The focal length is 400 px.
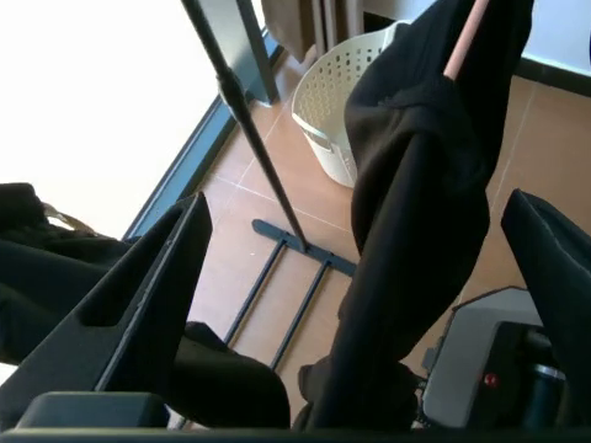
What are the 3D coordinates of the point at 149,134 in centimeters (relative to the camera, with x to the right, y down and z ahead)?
(-50.3, -30.2, 142.3)

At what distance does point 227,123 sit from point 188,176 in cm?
24.9

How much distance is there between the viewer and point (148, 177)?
1507mm

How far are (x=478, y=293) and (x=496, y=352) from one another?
0.316 metres

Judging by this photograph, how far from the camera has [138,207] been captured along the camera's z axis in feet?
4.964

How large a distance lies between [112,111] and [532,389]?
1404 mm

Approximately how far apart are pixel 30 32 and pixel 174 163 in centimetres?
57.0

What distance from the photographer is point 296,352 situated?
1205 millimetres

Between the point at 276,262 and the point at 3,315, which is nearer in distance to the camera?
the point at 3,315

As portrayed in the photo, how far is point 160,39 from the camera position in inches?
50.80

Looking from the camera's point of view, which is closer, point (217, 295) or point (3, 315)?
point (3, 315)

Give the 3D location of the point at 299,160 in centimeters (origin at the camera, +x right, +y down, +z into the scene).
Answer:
(1.7, -22.1, 144.6)

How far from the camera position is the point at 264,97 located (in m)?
1.550

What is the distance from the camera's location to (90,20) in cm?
109.5

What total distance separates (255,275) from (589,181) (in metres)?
1.148

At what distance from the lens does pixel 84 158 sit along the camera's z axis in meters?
1.284

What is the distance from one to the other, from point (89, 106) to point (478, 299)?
47.54 inches

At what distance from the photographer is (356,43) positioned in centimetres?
119.2

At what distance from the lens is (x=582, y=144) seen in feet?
4.204

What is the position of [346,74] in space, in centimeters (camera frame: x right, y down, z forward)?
(16.7, -48.1, 128.8)

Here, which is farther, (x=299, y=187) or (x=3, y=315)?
(x=299, y=187)
